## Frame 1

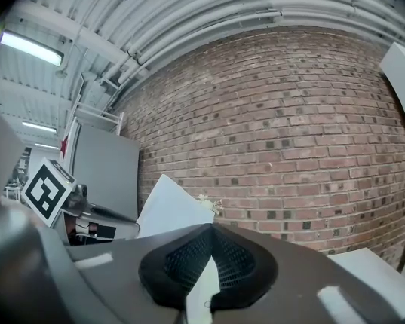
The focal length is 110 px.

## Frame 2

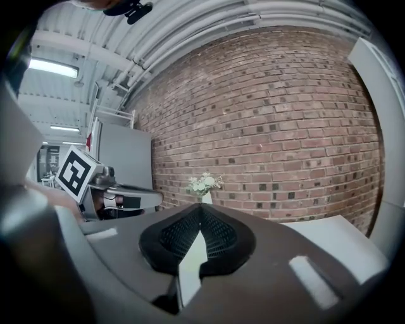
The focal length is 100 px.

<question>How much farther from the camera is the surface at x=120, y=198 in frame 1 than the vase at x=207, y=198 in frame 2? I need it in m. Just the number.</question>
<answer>0.112</answer>
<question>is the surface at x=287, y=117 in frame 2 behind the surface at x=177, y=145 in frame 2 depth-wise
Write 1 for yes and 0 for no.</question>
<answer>0</answer>
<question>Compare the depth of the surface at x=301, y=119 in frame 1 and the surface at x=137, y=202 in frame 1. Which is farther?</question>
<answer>surface at x=137, y=202 in frame 1</answer>
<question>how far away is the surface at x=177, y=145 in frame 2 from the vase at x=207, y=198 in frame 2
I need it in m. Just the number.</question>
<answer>0.512</answer>
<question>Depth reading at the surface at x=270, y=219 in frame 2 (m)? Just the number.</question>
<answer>0.470</answer>
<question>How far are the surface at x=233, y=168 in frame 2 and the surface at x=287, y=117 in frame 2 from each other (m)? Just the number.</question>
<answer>0.466</answer>
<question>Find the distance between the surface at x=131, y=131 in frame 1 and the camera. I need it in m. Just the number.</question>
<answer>1.217</answer>
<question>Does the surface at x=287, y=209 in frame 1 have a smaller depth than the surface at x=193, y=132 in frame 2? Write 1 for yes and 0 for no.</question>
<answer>1</answer>
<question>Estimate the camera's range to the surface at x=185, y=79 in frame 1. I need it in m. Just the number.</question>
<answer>0.921</answer>
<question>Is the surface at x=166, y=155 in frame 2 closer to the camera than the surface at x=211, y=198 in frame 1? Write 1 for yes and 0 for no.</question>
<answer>0</answer>
